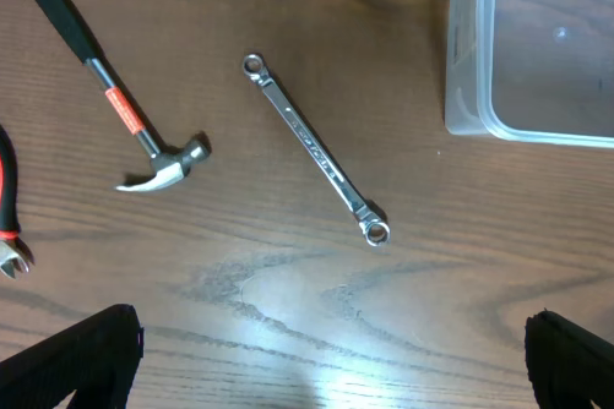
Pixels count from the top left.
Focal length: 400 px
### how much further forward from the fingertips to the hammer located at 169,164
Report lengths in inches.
7.4 in.

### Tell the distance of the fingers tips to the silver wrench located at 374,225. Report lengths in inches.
8.0 in.

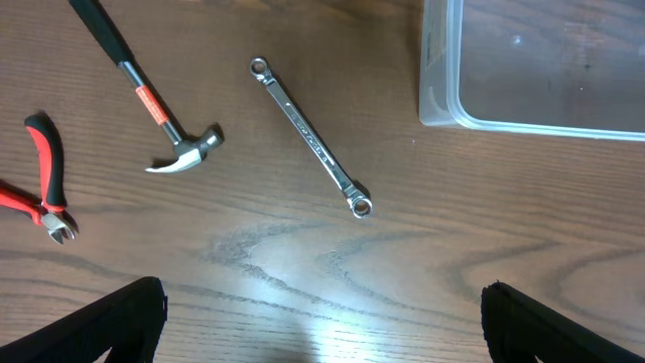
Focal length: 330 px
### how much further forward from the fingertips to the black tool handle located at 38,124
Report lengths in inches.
7.7 in.

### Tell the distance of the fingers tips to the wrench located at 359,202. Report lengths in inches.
7.9 in.

